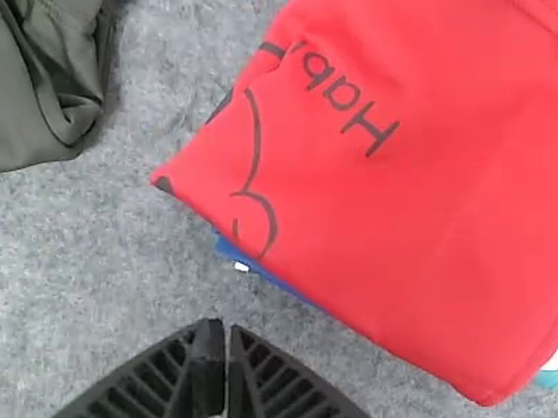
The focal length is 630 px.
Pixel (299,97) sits 9.6 inches from the camera.
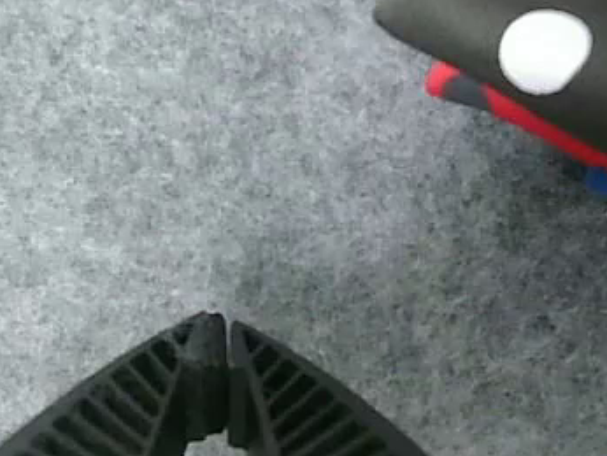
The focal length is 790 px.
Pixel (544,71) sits 3.6 inches from the camera.
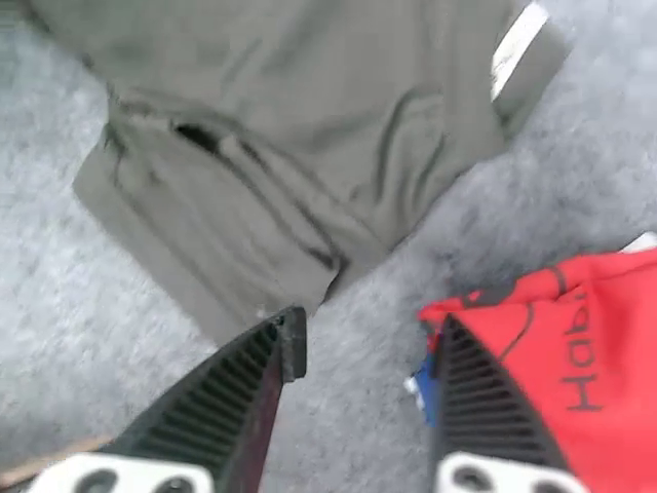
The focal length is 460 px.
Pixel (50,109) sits 8.0 inches from the camera.
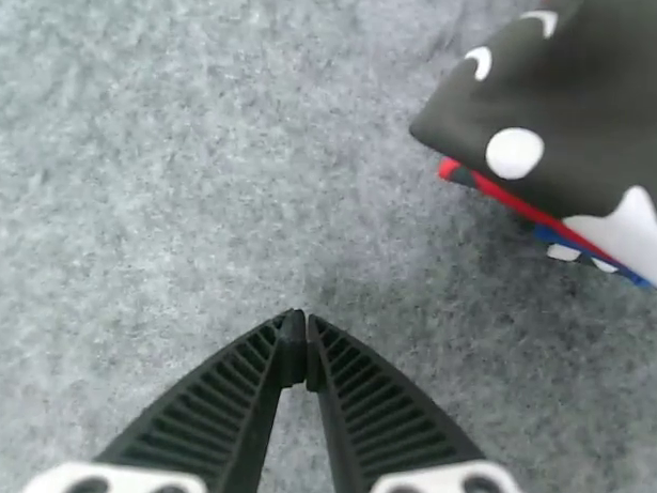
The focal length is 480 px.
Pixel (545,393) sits 5.3 inches from the camera.
